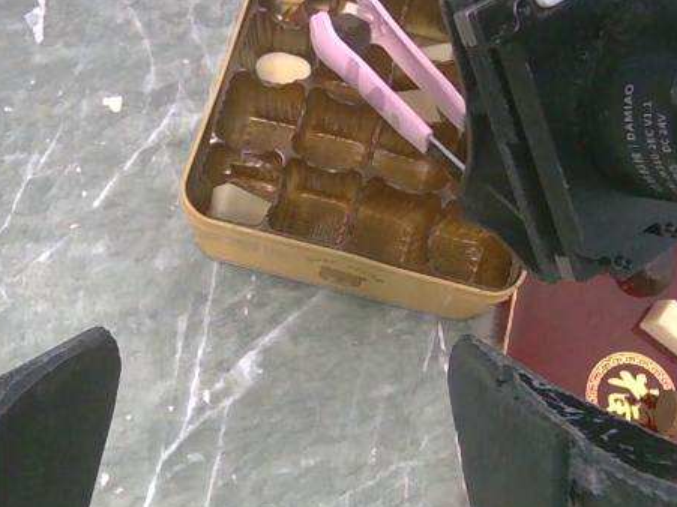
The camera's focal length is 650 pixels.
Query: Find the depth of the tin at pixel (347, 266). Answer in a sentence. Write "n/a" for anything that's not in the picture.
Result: The camera is separated from the tin at pixel (347, 266) by 13.3 inches.
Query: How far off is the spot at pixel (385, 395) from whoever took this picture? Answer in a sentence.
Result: The z-distance from the camera to the spot at pixel (385, 395) is 14.3 inches.
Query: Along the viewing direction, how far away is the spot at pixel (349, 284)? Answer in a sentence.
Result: Along the camera's viewing axis, the spot at pixel (349, 284) is 14.3 inches out.
